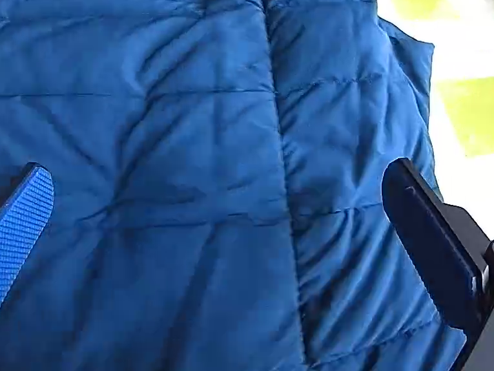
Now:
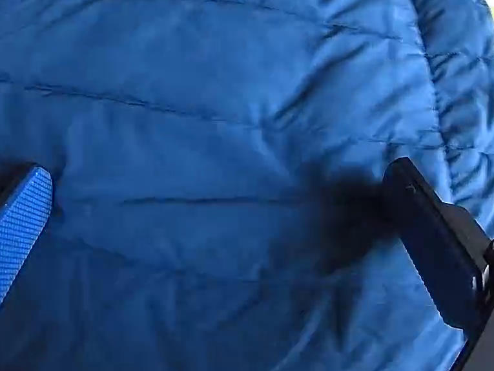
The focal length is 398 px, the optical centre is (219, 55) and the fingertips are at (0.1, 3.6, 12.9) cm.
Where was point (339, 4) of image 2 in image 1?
[162, 58]
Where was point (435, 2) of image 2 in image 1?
[293, 20]
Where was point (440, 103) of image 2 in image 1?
[290, 159]
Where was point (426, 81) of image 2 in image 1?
[270, 135]
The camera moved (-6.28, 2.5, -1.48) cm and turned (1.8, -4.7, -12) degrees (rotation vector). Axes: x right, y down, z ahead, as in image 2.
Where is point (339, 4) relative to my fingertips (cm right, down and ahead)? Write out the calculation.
Same point in image 1: (162, 58)
Lens distortion: small
With the camera's turn undone = (162, 58) rotated by (-1.8, 4.7, 12) degrees = (194, 62)
Shift in x = 194 - 339 = -145 px
Pixels from centre = 194 - 219 = -25 px
Depth = (focal length · move right - pixels from centre · move ahead) / shift = (398 · (-6.28) - (-25) · (-1.48)) / (-145) = (-2499.44 - 37) / (-145) = -2536.44 / (-145) = 17.5 cm
Right of the camera ≈ 5.5 cm
Down from the camera ≈ -2.3 cm
Offset = (right, down, depth) - fingertips = (5.5, -2.3, 17.5) - (0.1, 3.6, 12.9) = (5.4, -5.9, 4.6) cm
Would closing now pinch that exact spot? no
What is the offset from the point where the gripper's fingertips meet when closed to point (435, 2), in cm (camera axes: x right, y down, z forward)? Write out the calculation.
Same point in image 1: (293, 20)
Lens distortion: too large to triangulate
Depth by eye ≈ 18.4 cm
Right of the camera ≈ 11.2 cm
Down from the camera ≈ -2.8 cm
Offset = (right, down, depth) - fingertips = (11.2, -2.8, 18.4) - (0.1, 3.6, 12.9) = (11.1, -6.4, 5.5) cm
Would closing now pinch that exact spot? no
